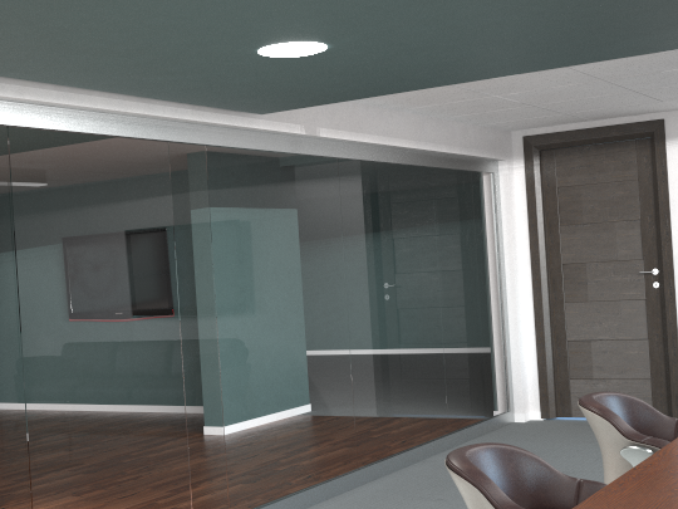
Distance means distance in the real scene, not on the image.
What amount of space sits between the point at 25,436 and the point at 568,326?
515cm

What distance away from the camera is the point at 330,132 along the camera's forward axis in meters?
6.16

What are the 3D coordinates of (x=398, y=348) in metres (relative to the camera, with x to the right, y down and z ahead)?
(0.37, 0.58, 6.91)

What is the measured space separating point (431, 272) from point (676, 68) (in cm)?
209

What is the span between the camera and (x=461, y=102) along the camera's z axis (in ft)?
22.2

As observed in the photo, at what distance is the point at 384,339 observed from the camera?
676 centimetres

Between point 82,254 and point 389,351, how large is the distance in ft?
9.01

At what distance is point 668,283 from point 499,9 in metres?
4.93

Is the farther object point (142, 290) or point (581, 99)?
point (581, 99)

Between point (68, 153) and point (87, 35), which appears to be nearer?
point (87, 35)

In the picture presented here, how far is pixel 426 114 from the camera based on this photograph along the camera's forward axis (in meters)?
7.23

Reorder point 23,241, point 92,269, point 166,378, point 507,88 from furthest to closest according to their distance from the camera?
1. point 507,88
2. point 166,378
3. point 92,269
4. point 23,241

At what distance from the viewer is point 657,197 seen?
8.04 m

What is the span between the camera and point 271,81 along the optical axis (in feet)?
14.9

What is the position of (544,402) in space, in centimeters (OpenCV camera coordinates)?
(154, 112, 848)

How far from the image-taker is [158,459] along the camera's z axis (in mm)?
4842

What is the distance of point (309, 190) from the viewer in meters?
6.10

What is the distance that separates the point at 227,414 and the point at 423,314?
2252 millimetres

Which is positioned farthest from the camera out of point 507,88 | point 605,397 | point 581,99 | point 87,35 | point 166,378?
point 581,99

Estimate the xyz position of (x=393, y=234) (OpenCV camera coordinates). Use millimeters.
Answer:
(336, -124, 6952)

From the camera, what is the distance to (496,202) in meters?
8.43

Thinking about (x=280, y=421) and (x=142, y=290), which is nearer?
(x=142, y=290)

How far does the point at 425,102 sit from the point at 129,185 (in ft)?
7.91
